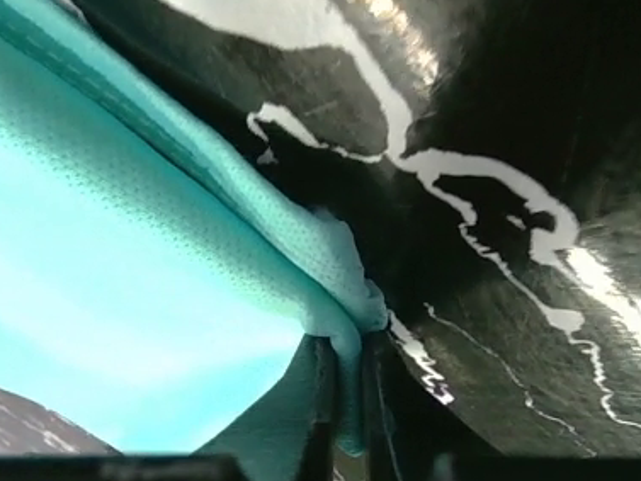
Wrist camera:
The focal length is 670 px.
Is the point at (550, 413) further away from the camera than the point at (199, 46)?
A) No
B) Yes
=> B)
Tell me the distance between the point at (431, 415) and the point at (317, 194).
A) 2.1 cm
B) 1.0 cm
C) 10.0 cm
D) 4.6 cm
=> D)
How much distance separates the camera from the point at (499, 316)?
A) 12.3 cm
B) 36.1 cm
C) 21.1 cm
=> A)
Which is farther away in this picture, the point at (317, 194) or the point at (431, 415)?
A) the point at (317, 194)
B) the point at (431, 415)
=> A)
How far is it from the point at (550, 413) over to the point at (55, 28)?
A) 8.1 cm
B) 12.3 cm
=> B)
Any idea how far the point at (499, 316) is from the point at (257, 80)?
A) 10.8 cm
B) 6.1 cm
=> B)
